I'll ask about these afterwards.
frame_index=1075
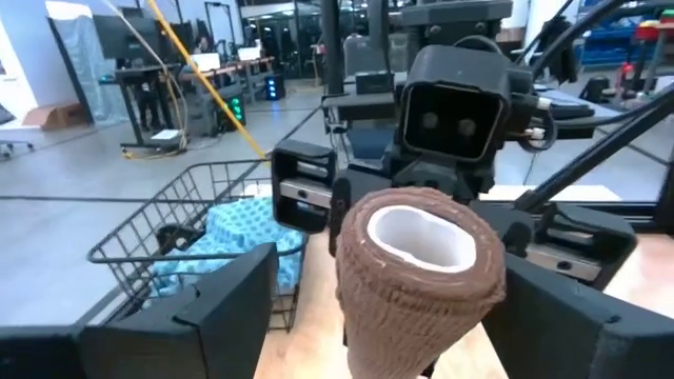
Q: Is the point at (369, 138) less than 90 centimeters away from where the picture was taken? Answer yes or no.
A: No.
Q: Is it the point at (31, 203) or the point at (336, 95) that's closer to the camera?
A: It's the point at (336, 95).
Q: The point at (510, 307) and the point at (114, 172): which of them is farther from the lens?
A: The more distant is the point at (114, 172).
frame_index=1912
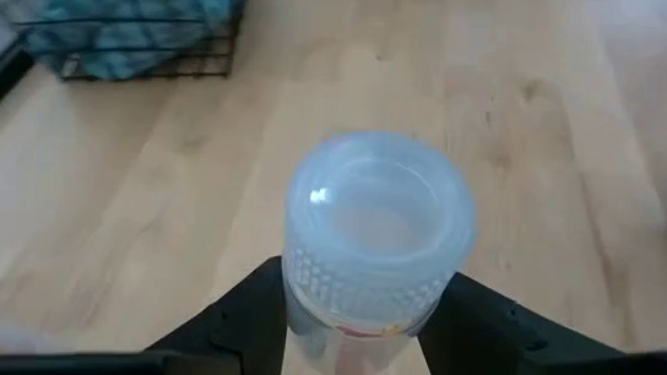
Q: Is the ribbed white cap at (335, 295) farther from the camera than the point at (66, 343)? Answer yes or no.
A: No.
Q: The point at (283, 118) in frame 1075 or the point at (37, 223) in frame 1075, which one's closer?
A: The closer one is the point at (37, 223) in frame 1075.
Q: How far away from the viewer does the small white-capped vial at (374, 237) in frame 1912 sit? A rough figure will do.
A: Estimated at 7 centimeters.
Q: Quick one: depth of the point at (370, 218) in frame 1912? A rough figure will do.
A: Approximately 7 centimeters.
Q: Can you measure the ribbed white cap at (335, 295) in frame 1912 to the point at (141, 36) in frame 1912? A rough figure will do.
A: About 32 centimeters, straight-line.
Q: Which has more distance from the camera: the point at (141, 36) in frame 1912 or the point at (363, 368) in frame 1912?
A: The point at (141, 36) in frame 1912, I'd say.
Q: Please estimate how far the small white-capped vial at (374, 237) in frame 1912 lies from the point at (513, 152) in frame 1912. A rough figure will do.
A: 27 centimeters or so.
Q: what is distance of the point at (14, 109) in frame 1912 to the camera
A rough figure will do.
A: I'd say 34 centimeters.
